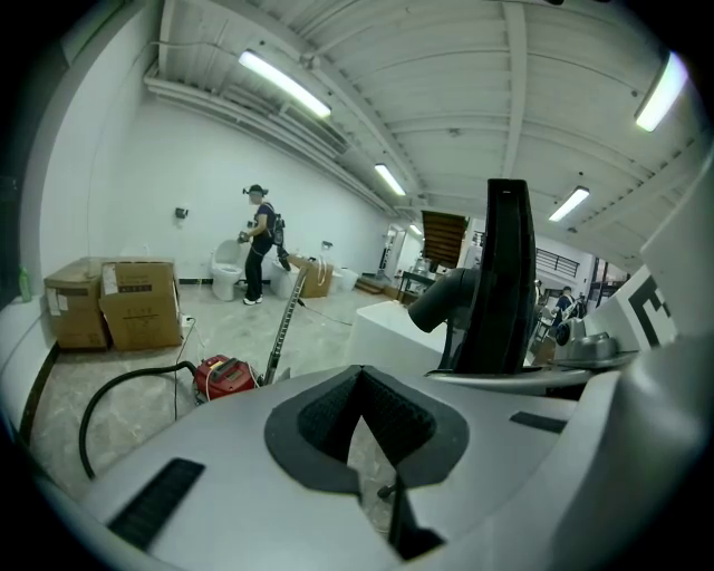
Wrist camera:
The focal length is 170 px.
**Question:** At what distance from the camera does the spot at pixel (355, 280) appear?
**Answer:** 4.08 m

**Question:** Is it the case that the spot at pixel (369, 292) is closer to the camera than the spot at pixel (305, 212)? (Y/N)
**Answer:** N

**Question:** Determine whether the spot at pixel (471, 297) is positioned at a distance of less than 0.3 m from the camera. (Y/N)
**Answer:** Y

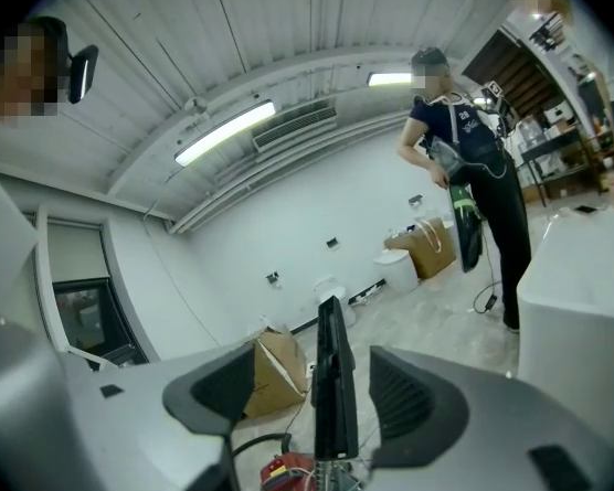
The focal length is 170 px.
**Question:** At what distance from the camera does the spot at pixel (221, 288) appear?
**Answer:** 2.59 m

**Question:** Is it the case that the spot at pixel (196, 149) is closer to the camera than the spot at pixel (281, 152)? (Y/N)
**Answer:** Y

**Question:** Determine whether the spot at pixel (213, 278) is positioned at a distance of less than 1 m from the camera. (Y/N)
**Answer:** N

